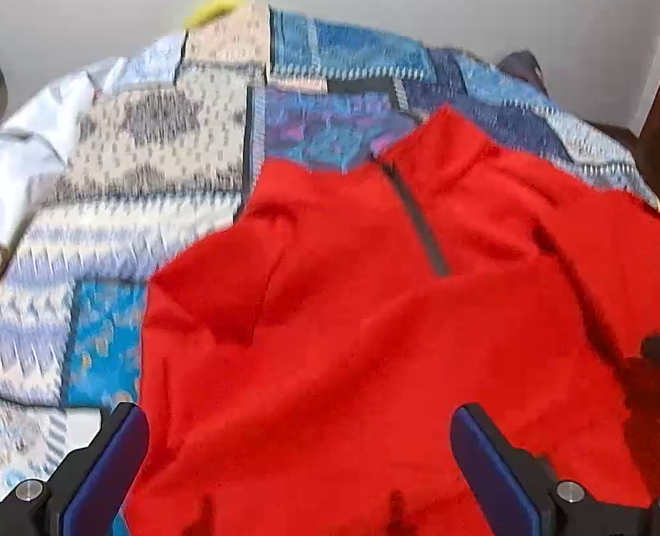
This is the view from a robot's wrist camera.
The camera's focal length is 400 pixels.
How far does the patchwork quilt at <167, 173> lie from the point of view of this shot in centimetres? Round it. Spell it out.
Thirty-nine centimetres.
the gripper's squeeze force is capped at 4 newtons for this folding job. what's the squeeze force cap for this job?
4 newtons
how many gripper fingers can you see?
there are two gripper fingers.
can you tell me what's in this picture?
a red pullover with a dark zip at the neck is laid out on a patchwork quilt, with two gripper fingers showing at the bottom.
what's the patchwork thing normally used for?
covering a bed and keeping warm
